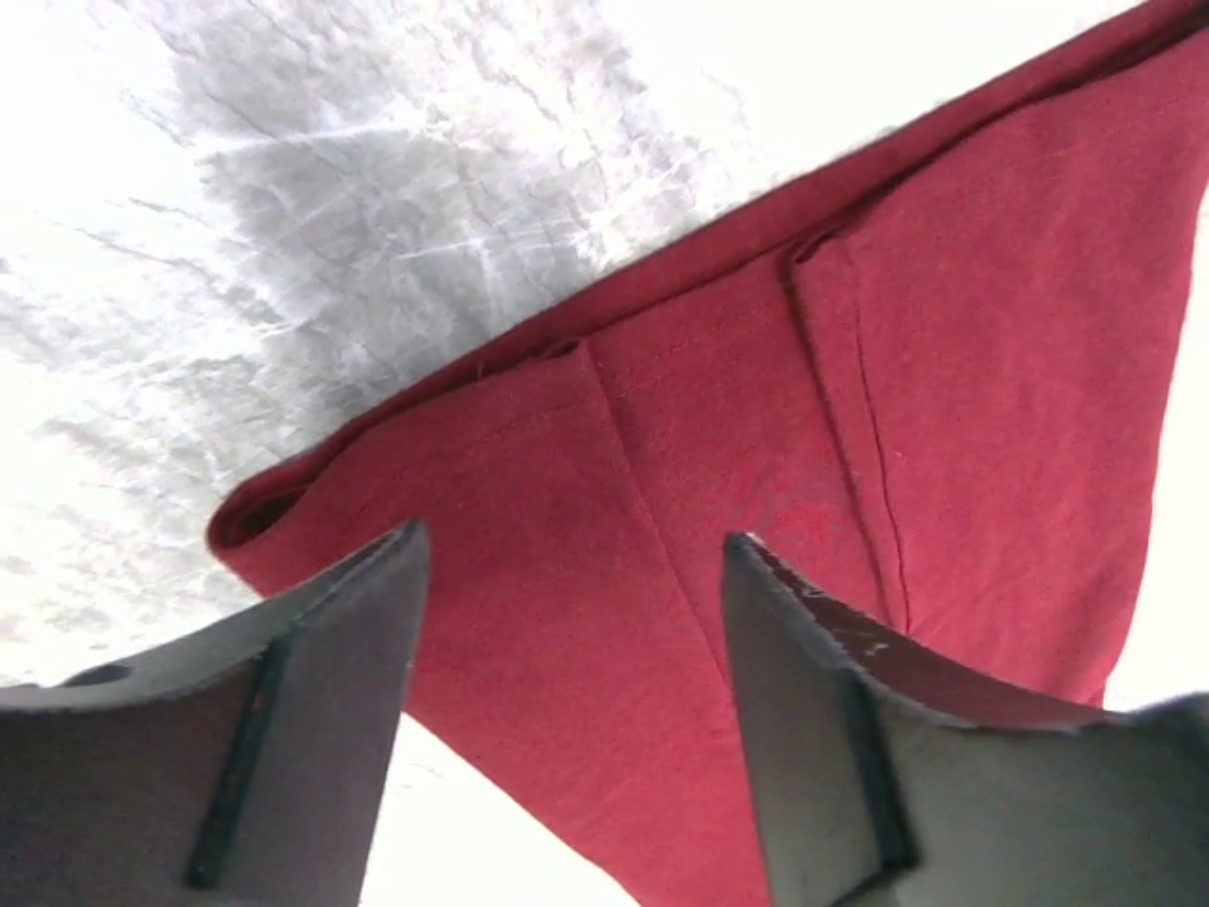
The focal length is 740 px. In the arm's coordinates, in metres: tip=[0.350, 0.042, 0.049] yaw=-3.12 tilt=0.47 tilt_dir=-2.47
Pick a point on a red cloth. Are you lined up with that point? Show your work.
Red cloth: at (900, 369)
Going straight down, the gripper lands at: (521, 451)
Offset right in the image ≈ 0.107 m
Offset up in the image ≈ 0.006 m
Image right, in the arm's axes = (cos(yaw), sin(yaw)) = (cos(-3.12), sin(-3.12)) = (-1.000, -0.022)
Image up, in the arm's axes = (-sin(yaw), cos(yaw)) = (0.022, -1.000)
Move = offset right × image right + offset up × image up = 0.107 × (-1.000, -0.022) + 0.006 × (0.022, -1.000) = (-0.107, -0.008) m
Goal = tip + move = (0.350, 0.042) + (-0.107, -0.008) = (0.243, 0.034) m
Length of the move = √((-0.107)² + (-0.008)²) = 0.107 m
Lined up (within 0.02 m)? 0.107 ≥ 0.02, so no
